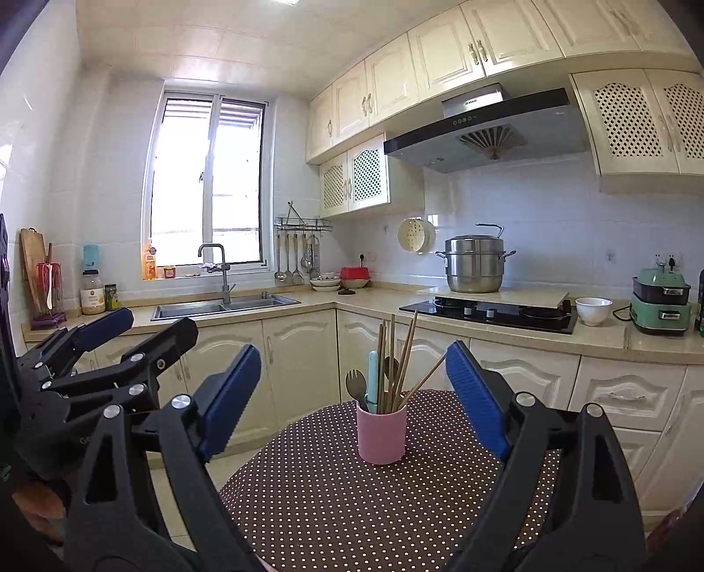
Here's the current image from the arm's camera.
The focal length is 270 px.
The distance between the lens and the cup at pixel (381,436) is 364 millimeters.
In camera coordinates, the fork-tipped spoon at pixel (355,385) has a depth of 406 millimeters.
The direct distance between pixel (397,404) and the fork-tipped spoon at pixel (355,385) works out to 78 millimeters.
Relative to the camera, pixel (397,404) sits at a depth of 408 millimeters.
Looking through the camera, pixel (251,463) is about 355 millimeters away.
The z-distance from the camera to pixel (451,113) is 1029 millimeters.
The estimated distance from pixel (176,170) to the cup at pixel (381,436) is 1936 millimeters.
